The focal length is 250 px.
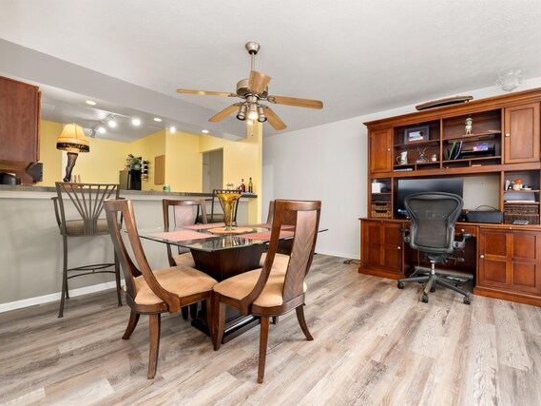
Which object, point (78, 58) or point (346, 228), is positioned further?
point (346, 228)

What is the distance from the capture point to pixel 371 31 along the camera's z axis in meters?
2.14

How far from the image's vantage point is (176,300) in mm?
1468

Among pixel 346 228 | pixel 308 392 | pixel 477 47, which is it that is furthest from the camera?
pixel 346 228

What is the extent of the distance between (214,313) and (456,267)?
3348 mm

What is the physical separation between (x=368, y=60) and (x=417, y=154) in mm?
1663

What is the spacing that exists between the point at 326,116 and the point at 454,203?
8.41 ft

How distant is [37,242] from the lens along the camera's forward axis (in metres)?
2.51

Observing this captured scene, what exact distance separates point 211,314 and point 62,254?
1925mm

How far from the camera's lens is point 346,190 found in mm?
4526

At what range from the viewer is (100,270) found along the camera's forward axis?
2870 mm

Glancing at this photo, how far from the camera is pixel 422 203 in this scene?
8.81 ft

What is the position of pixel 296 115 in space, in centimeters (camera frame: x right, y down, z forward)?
(46, -152, 439)

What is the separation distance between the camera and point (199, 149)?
20.4 feet

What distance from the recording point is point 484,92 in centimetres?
312

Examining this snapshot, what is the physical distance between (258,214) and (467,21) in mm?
3563

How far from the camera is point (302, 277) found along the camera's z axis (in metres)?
1.62

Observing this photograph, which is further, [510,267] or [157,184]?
[157,184]

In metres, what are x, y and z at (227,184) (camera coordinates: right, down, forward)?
(-0.83, -0.36, 5.08)

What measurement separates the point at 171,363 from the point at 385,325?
1587 mm

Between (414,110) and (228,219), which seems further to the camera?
(414,110)

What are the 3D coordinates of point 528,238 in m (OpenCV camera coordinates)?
(2.59, 0.35, 2.41)

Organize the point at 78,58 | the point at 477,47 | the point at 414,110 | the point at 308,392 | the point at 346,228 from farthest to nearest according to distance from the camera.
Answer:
the point at 346,228 → the point at 414,110 → the point at 78,58 → the point at 477,47 → the point at 308,392
